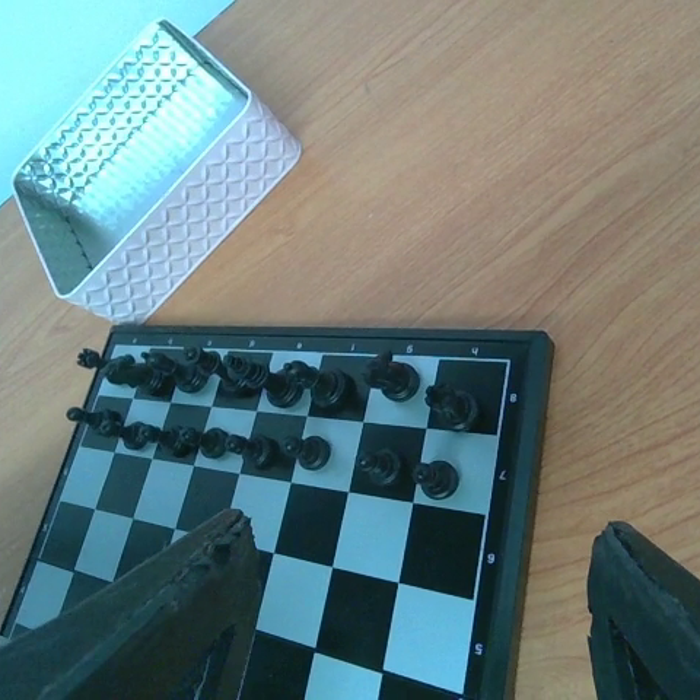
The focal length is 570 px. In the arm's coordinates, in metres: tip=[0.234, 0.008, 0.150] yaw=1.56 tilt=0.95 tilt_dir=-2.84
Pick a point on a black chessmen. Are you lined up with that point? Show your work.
Black chessmen: pixel (387, 375)
Going straight down, the gripper lands at: (582, 569)
Offset right in the image ≈ -0.066 m
Offset up in the image ≈ 0.076 m
Image right, in the arm's axes = (cos(yaw), sin(yaw)) = (cos(1.56), sin(1.56)) = (0.011, 1.000)
Image up, in the arm's axes = (-sin(yaw), cos(yaw)) = (-1.000, 0.011)
Move = offset right × image right + offset up × image up = -0.066 × (0.011, 1.000) + 0.076 × (-1.000, 0.011) = (-0.077, -0.065) m
Target = tip + move = (0.234, 0.008) + (-0.077, -0.065) = (0.157, -0.057) m
Distance to move = √((-0.077)² + (-0.065)²) = 0.101 m
Lined up (within 0.02 m)? 0.101 ≥ 0.02, so no
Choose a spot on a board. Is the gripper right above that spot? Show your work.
Board: pixel (394, 586)
Going straight down, the gripper lands at: (582, 569)
Offset right in the image ≈ -0.071 m
Offset up in the image ≈ -0.006 m
Image right, in the arm's axes = (cos(yaw), sin(yaw)) = (cos(1.56), sin(1.56)) = (0.011, 1.000)
Image up, in the arm's axes = (-sin(yaw), cos(yaw)) = (-1.000, 0.011)
Move = offset right × image right + offset up × image up = -0.071 × (0.011, 1.000) + (-0.006) × (-1.000, 0.011) = (0.005, -0.071) m
Target = tip + move = (0.234, 0.008) + (0.005, -0.071) = (0.239, -0.063) m
Distance to move = √(0.005² + (-0.071)²) = 0.071 m
Lined up (within 0.02 m)? 0.071 ≥ 0.02, so no
